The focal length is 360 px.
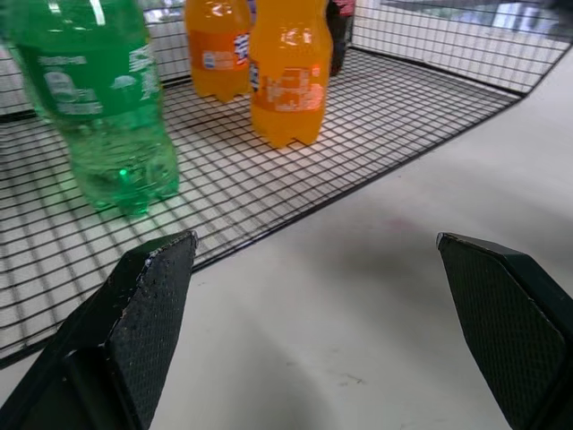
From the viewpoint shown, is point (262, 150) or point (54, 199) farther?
point (262, 150)

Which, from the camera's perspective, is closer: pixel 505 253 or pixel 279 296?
pixel 505 253

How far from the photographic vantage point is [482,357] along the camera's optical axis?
0.266 feet

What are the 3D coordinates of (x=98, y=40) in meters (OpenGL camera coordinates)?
(-0.082, 0.077, -0.153)

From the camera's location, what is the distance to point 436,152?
0.280 m

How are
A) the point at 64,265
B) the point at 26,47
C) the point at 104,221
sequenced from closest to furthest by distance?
the point at 26,47, the point at 64,265, the point at 104,221

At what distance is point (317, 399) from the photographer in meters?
0.135

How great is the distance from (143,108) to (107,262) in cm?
8.3

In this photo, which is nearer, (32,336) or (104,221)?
(32,336)

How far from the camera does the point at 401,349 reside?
14.9 cm

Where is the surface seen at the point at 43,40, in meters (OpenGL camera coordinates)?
(-0.103, 0.075, -0.148)

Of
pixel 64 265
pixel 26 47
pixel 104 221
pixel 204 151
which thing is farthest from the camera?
pixel 204 151

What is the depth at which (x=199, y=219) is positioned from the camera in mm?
213

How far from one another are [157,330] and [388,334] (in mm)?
112

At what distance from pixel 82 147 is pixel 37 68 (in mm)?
40

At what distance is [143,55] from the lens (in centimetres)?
16.9

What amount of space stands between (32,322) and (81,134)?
0.301 ft

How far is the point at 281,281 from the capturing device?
17.7cm

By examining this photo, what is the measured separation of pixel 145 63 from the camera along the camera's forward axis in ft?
0.559

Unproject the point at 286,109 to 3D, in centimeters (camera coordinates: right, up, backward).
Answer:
(0.0, 7.6, -25.3)

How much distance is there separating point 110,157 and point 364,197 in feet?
0.503

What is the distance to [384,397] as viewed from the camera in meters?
0.134

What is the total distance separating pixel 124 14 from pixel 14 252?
0.452 feet
